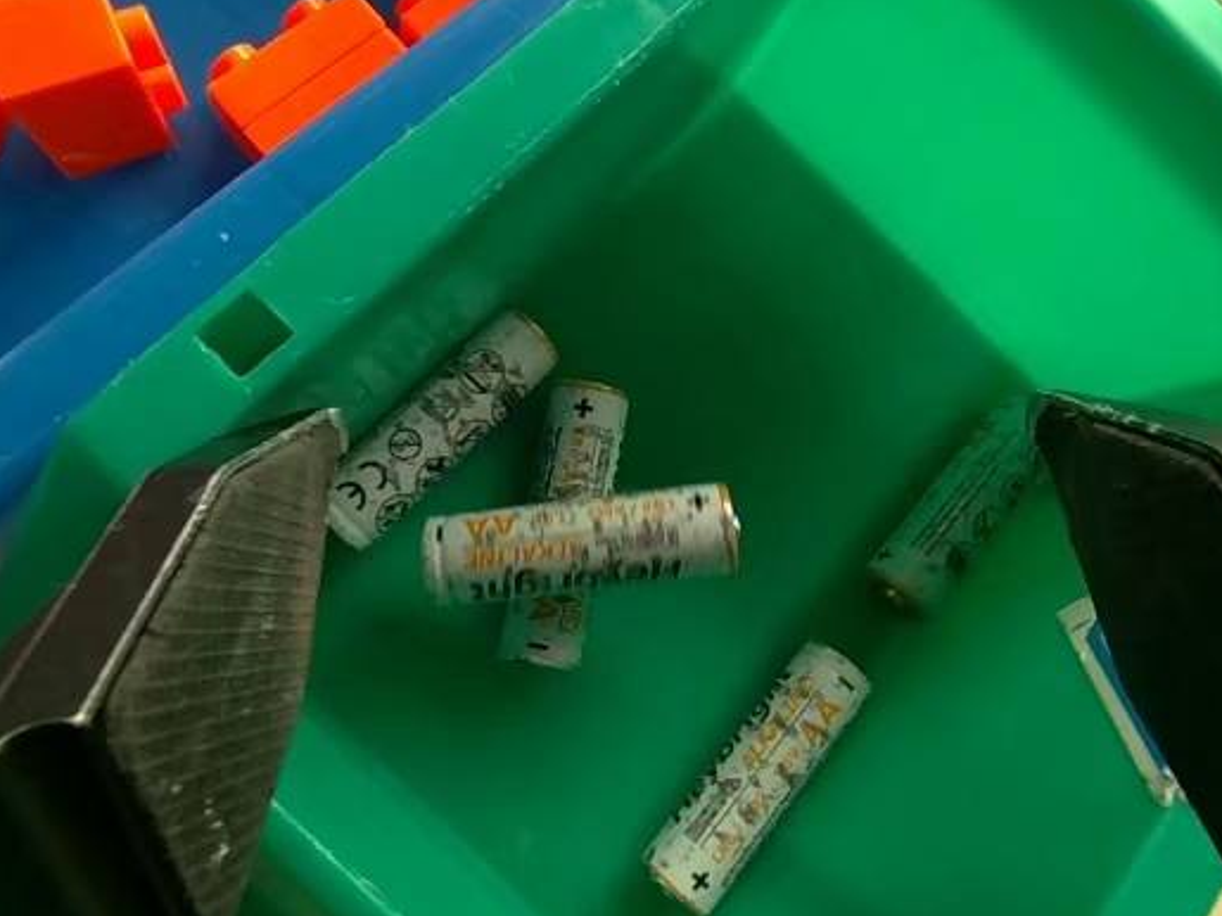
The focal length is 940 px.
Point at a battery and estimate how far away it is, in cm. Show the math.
Pixel: (819, 691)
Endpoints: (669, 893), (845, 657)
Size in the image = sqrt((845 - 669)**2 + (893 - 657)**2) = 294 px
Actual size ~ 4.9 cm
Depth = focal length * actual size / size in the image = 940 * 4.9 / 294 = 15.7 cm
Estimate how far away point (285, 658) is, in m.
0.078
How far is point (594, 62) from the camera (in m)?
0.107
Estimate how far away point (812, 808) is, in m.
0.158
